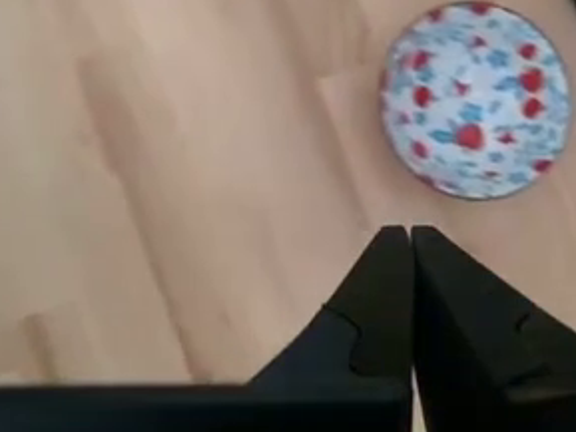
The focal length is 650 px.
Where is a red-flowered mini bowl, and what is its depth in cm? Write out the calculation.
Position in the image: (475, 90)
Edge pixels: (476, 2), (476, 198)
Size in the image = 198 - 2 = 196 px
Real size ≈ 11.9 cm
Depth = focal length × real size / size in the image = 650 × 11.9 / 196 = 39.5 cm
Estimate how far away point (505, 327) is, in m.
0.07
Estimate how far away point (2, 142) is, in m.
0.39
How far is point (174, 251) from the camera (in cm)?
40.3
